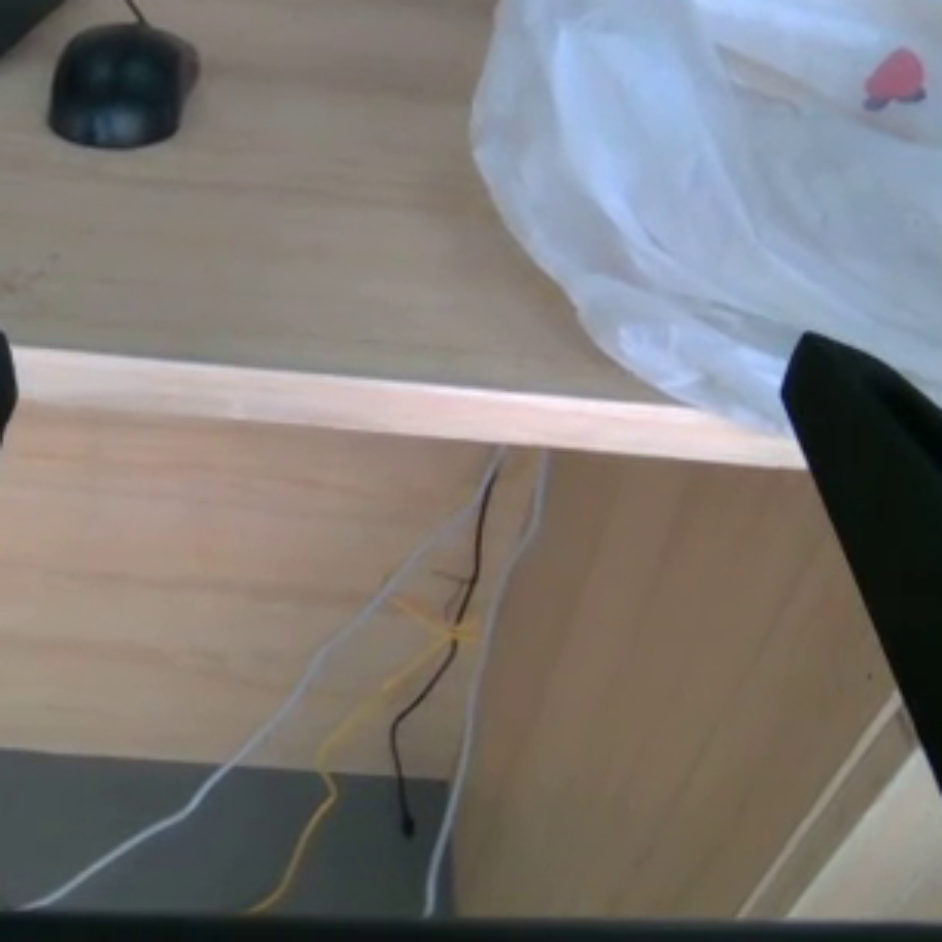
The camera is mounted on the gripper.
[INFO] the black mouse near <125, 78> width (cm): 5.6
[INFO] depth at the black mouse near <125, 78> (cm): 39.7
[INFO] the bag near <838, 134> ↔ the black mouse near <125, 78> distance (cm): 26.3
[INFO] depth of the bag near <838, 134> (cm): 24.4
